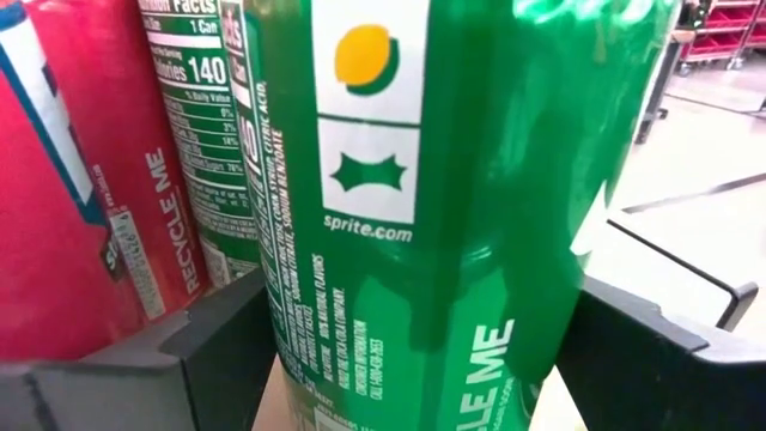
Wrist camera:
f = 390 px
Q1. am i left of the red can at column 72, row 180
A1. No

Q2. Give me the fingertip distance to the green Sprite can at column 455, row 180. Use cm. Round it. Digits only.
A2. 6

